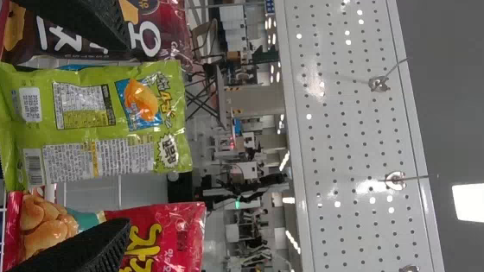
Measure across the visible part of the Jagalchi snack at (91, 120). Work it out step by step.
Physical span ≈ 14.3 cm
Endpoints: (86, 66), (97, 177)
Span in the image = √((97 - 86)² + (177 - 66)²) = 112 px
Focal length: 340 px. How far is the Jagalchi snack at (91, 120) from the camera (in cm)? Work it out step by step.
Depth = focal length × physical span / span in the image = 340 × 14.3 / 112 = 43.4 cm
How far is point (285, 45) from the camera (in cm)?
52.0
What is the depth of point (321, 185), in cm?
47.8
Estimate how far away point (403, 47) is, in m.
0.521
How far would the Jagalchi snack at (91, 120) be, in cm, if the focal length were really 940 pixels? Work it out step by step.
Depth = focal length × physical span / span in the image = 940 × 14.3 / 112 = 120.0 cm
